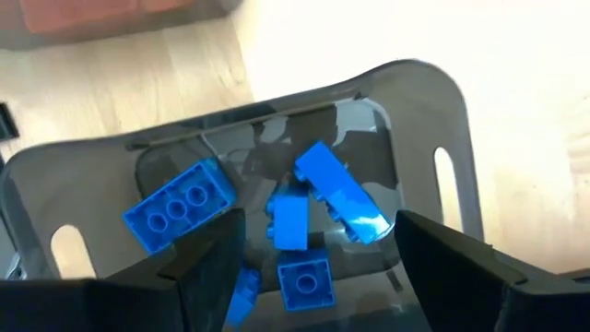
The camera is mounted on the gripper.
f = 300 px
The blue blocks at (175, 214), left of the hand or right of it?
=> left
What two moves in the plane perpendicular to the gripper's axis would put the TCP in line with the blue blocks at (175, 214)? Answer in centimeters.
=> 8.6 to the left; 3.5 down
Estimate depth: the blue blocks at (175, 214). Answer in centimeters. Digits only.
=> 18.4
